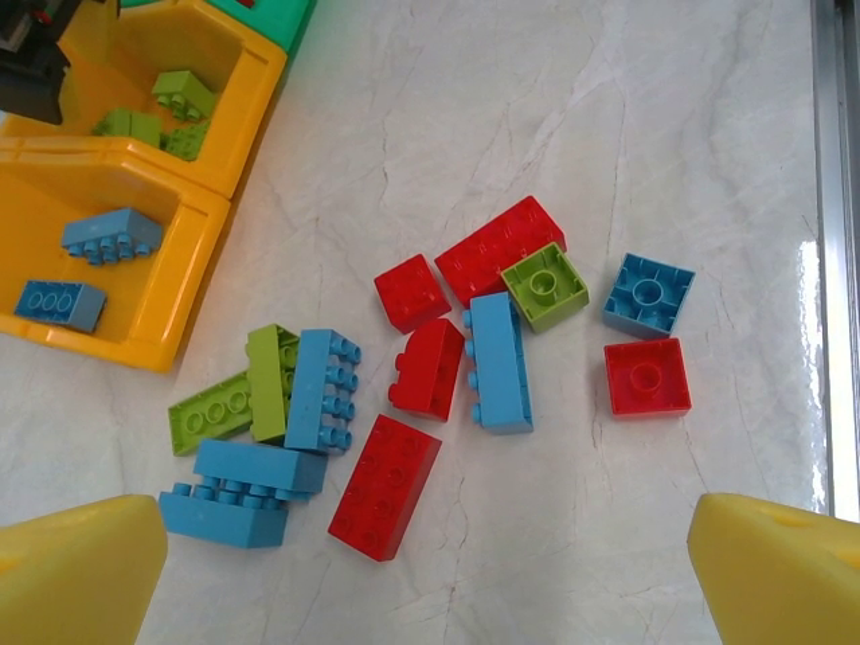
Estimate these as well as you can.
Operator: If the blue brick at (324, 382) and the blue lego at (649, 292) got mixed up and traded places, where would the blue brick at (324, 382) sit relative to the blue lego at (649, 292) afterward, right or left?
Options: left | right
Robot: right
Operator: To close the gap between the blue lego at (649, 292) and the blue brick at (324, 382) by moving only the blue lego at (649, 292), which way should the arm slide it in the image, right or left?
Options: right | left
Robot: left
